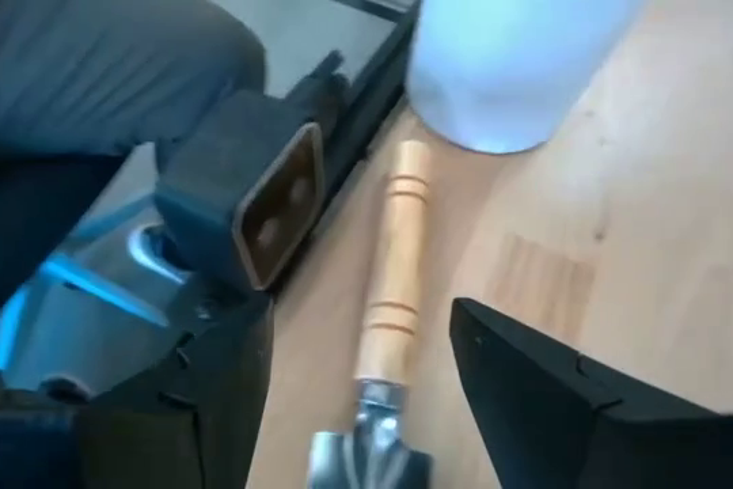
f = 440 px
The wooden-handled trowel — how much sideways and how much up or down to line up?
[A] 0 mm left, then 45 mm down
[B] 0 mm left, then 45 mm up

[A] 0 mm left, then 45 mm down

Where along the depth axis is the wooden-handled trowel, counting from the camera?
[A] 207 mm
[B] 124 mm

[B] 124 mm

